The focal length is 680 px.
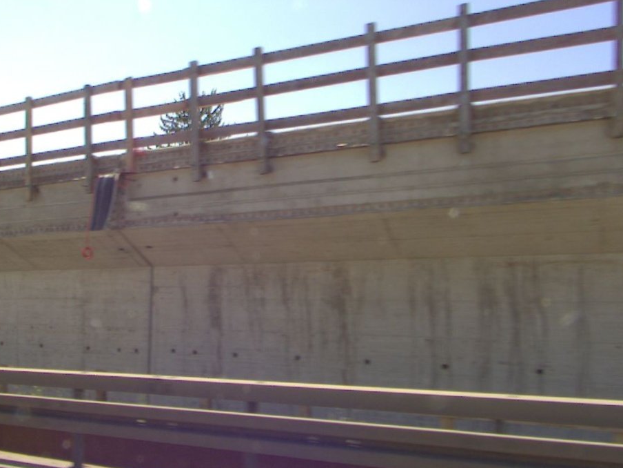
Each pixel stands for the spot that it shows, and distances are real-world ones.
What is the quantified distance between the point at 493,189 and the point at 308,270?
3103 millimetres

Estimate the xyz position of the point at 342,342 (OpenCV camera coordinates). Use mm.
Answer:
(456, 1583, 10384)

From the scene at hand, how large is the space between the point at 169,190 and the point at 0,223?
12.5ft

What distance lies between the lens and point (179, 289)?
11.5 metres

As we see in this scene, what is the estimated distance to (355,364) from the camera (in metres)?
10.3

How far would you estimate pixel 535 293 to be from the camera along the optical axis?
374 inches

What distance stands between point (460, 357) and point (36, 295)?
8.04 metres

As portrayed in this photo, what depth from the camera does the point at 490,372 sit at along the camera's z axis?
961 centimetres

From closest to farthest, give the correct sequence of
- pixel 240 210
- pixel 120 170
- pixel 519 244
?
pixel 519 244
pixel 240 210
pixel 120 170

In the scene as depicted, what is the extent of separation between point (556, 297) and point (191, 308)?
5.55 m

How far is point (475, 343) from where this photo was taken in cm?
972

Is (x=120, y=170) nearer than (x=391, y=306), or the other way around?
(x=391, y=306)

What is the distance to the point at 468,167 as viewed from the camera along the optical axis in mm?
8903

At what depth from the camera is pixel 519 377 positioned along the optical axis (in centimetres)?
949

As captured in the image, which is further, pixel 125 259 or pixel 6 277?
pixel 6 277

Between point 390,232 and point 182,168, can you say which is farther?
point 182,168

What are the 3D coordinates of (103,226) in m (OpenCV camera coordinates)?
(-3.25, -0.14, 10.27)

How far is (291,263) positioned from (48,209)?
14.4 feet

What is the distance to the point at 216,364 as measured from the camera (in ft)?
36.6

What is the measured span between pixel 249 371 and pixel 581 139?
5.64m

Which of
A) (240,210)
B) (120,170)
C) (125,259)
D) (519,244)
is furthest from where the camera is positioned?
(125,259)

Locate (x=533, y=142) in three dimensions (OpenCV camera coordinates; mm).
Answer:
(2542, -994, 8662)

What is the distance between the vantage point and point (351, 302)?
409 inches
